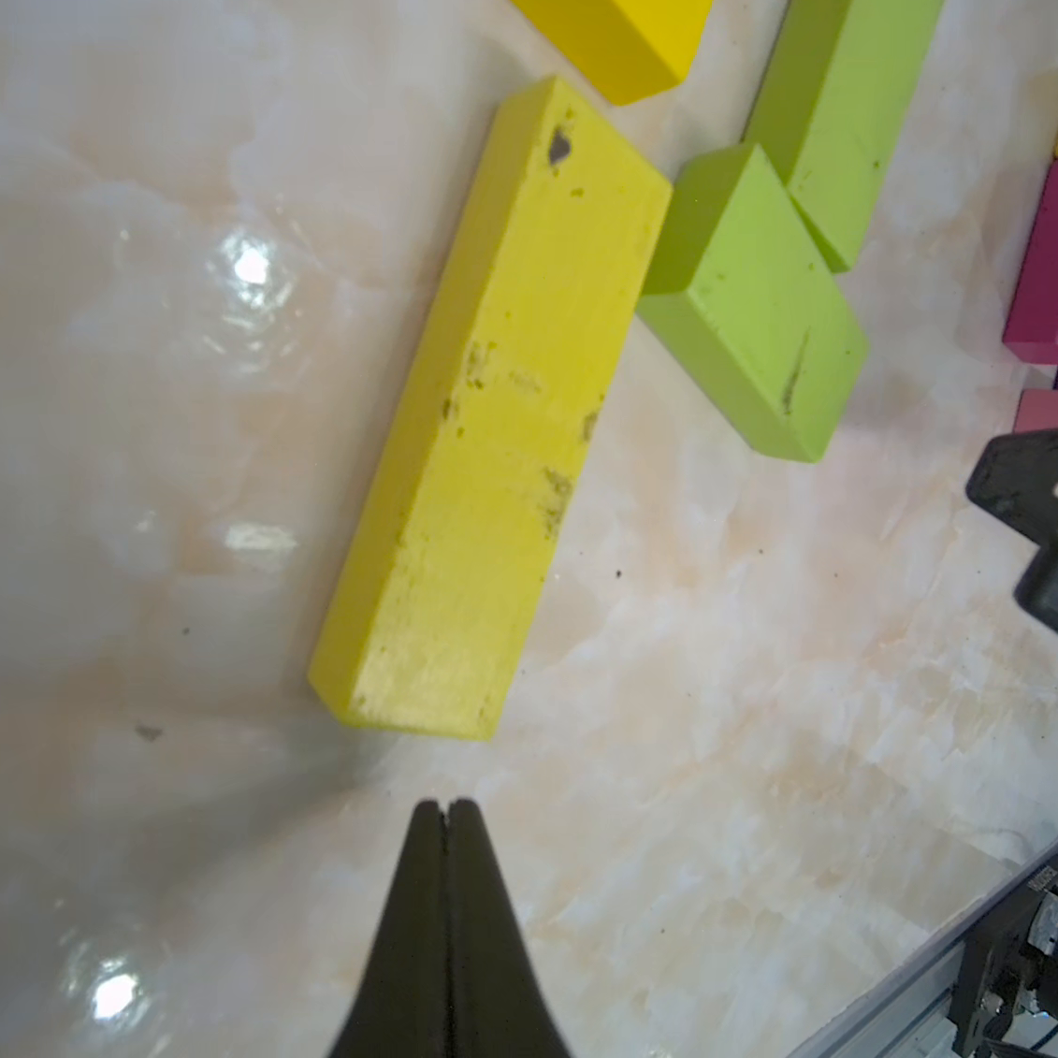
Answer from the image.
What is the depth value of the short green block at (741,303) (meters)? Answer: 0.113 m
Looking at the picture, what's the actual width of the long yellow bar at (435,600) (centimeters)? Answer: 2.9 cm
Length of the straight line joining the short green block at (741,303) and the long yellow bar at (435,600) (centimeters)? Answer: 7.5 cm
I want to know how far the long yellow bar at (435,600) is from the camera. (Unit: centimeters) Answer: 8.7 cm
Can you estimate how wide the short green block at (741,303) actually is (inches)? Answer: 1.4 in
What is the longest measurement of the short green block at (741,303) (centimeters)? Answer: 6.3 cm
